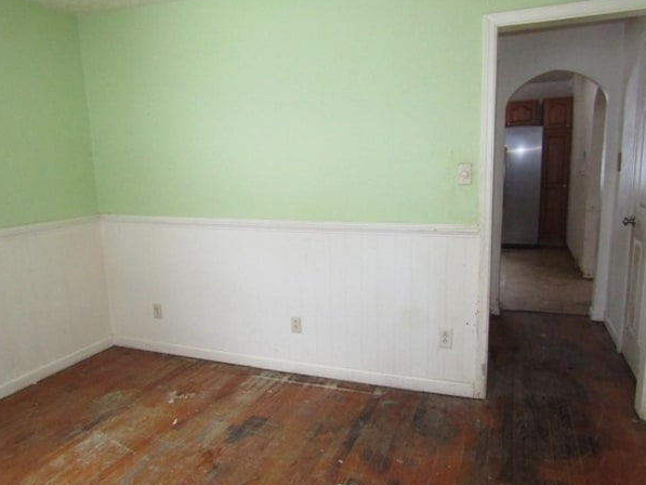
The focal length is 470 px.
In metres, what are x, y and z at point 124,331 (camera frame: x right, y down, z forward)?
(-1.53, 0.69, 3.64)

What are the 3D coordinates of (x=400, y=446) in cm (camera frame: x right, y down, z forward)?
(38, 99, 227)

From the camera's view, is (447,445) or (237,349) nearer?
(447,445)

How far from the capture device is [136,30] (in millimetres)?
3148

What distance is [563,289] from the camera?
15.9 feet

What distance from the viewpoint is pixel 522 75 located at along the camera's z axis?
386cm

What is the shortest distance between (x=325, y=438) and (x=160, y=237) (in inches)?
72.7

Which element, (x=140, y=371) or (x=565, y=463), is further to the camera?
(x=140, y=371)

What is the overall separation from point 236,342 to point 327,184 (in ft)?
4.21

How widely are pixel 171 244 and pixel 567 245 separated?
5.83m

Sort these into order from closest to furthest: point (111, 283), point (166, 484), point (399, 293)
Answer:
point (166, 484)
point (399, 293)
point (111, 283)

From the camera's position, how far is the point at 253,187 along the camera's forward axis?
3.02 meters

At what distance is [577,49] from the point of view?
3.68 meters

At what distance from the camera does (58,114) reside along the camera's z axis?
3.20m

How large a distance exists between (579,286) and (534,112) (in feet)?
10.8

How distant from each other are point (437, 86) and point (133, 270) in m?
2.48

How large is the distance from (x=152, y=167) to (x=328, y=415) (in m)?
2.04

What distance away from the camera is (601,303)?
3.89 metres

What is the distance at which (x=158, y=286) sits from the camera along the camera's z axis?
3448 mm

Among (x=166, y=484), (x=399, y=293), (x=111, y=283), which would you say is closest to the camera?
(x=166, y=484)

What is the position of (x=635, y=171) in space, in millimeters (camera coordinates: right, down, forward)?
(2011, -455, 3034)

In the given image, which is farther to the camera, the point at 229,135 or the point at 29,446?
the point at 229,135

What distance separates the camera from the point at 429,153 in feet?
8.52
